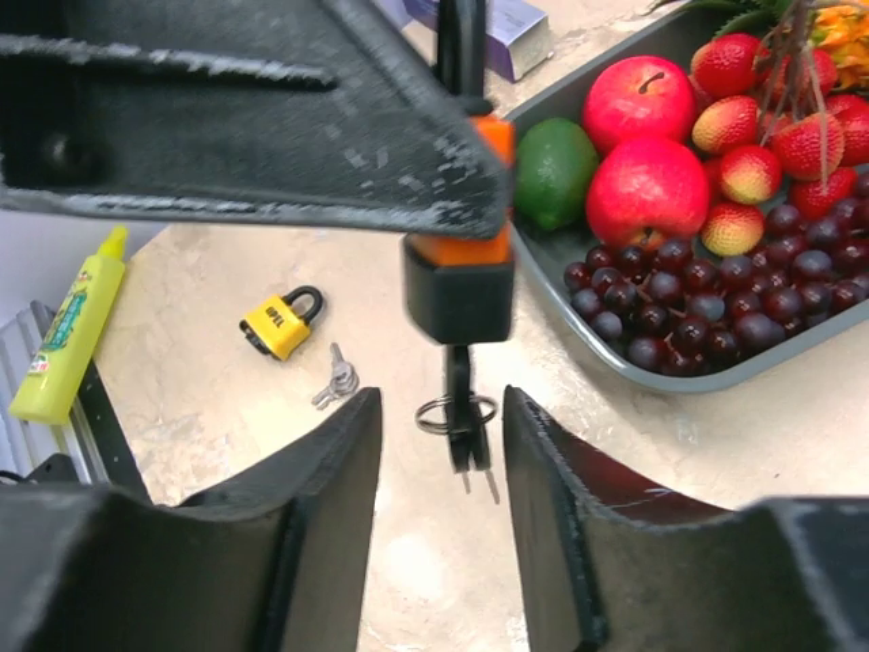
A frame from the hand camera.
How far do I need to slide sideways to line up with the padlock at pixel column 273, row 326 in cm?

Left 14 centimetres

Along the tool's pointing axis, how far past the tip is the padlock at pixel column 273, row 326 in cm?

20 centimetres

Say whether the arm needs to shift left or right to align with the fruit tray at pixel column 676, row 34.

Right

